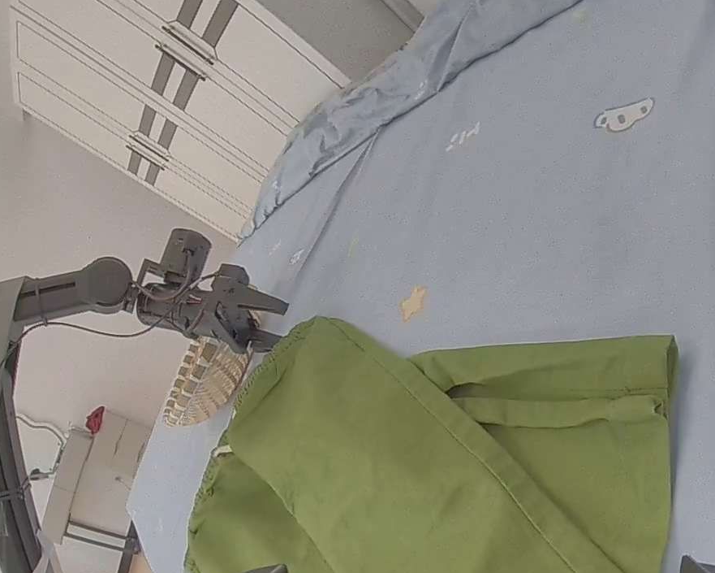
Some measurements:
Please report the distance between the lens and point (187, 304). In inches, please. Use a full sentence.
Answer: The camera sees point (187, 304) at a depth of 20 inches.
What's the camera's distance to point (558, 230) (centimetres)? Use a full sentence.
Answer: Point (558, 230) sits 27 centimetres from the camera.
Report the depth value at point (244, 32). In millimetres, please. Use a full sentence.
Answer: The camera sees point (244, 32) at a depth of 1410 millimetres.
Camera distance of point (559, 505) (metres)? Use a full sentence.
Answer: Point (559, 505) appears at a camera distance of 0.16 metres.
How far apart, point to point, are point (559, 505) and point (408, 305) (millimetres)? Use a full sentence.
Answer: The segment joining point (559, 505) and point (408, 305) has a length of 239 millimetres.
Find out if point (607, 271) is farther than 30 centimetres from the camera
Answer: Nope
